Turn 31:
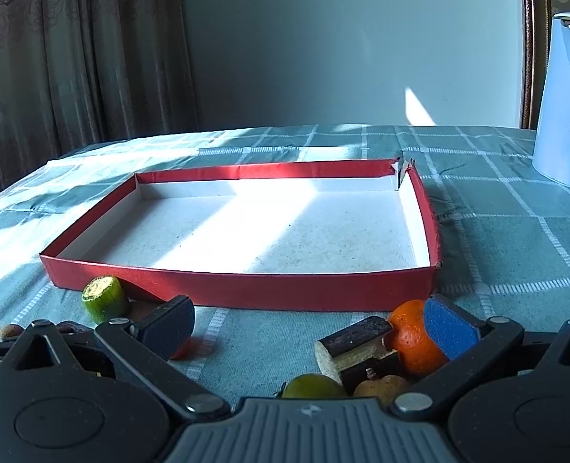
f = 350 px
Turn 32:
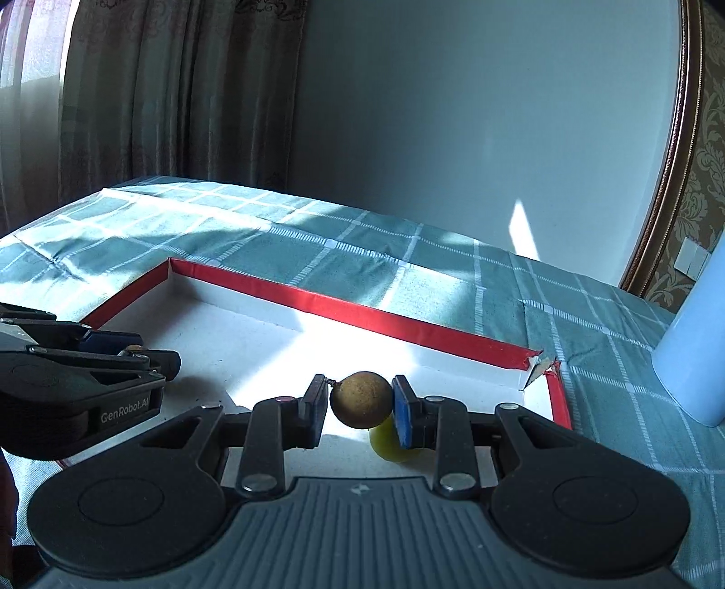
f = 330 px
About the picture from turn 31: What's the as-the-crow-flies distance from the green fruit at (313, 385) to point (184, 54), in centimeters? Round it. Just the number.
146
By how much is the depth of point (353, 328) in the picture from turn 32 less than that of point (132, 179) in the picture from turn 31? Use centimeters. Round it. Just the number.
16
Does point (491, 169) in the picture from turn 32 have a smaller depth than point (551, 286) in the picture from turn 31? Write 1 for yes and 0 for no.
0
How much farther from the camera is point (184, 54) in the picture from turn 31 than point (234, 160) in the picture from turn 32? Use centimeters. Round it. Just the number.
22
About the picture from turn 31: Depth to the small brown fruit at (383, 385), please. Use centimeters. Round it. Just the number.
15
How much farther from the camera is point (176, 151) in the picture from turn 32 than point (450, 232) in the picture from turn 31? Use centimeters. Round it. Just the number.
54
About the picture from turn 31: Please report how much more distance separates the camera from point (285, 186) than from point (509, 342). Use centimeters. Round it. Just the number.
32
